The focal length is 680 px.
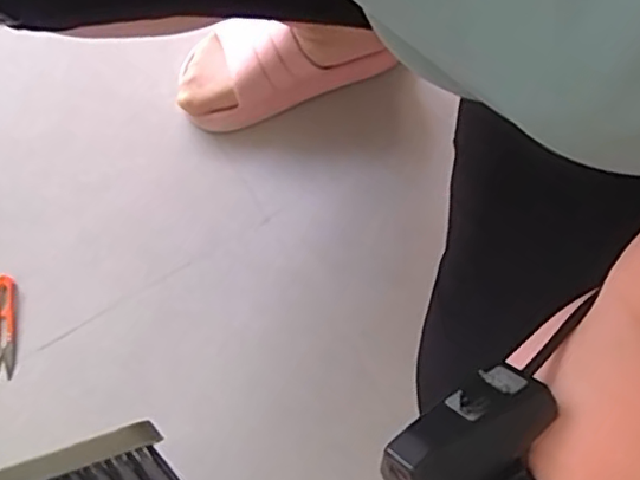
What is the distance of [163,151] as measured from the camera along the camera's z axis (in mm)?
746

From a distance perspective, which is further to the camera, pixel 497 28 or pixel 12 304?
pixel 12 304

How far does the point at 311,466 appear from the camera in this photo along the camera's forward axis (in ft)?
2.13

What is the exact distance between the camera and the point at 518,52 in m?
0.25

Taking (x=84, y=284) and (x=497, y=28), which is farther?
(x=84, y=284)

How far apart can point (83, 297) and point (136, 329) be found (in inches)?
2.57

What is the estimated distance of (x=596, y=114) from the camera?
0.806ft

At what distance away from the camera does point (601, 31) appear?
21.7 centimetres

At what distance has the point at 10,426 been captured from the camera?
63.2 centimetres

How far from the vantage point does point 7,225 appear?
69.7cm

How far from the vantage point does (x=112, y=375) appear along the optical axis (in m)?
0.66

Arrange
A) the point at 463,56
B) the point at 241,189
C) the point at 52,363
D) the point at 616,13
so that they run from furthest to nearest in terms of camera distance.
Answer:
the point at 241,189, the point at 52,363, the point at 463,56, the point at 616,13

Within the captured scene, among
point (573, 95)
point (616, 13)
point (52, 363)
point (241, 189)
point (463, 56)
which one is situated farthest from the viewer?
point (241, 189)

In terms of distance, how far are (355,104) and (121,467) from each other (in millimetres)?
498

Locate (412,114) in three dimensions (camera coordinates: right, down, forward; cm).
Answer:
(9.9, -13.5, 73.4)

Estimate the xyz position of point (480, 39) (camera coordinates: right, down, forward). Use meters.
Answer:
(0.061, -0.076, 0.260)

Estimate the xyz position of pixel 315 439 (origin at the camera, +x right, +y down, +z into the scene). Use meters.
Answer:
(-0.005, 0.194, 0.657)

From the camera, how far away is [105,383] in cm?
65.8

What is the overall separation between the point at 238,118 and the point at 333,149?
0.357ft

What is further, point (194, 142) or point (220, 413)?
point (194, 142)

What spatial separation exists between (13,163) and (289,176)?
0.29m

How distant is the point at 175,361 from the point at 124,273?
108 millimetres

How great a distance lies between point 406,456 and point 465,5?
16.8 cm
